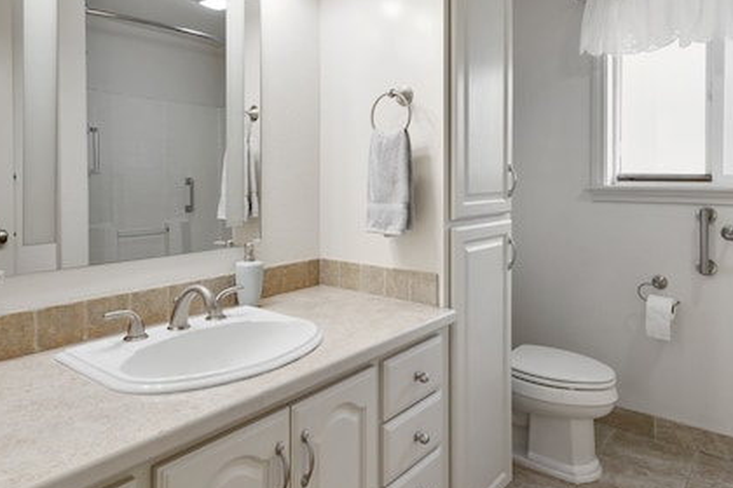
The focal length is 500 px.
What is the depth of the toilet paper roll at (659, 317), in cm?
231.6
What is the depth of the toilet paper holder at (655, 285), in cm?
243.4
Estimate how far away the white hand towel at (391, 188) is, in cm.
164.5
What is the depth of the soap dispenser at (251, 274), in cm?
157.5
